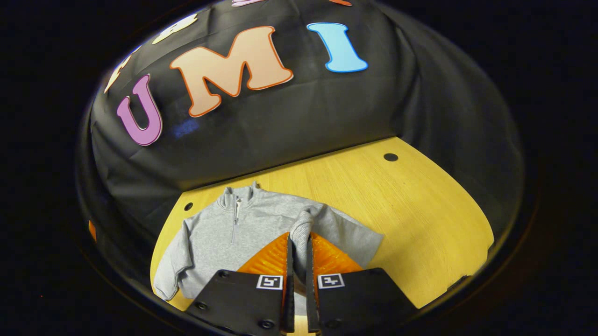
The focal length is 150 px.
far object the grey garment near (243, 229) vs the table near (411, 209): the grey garment
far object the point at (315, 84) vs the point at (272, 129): the point at (272, 129)
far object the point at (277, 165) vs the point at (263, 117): the point at (277, 165)
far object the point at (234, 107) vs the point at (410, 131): the point at (410, 131)
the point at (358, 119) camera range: 50 centimeters
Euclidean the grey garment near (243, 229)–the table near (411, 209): 45 centimeters
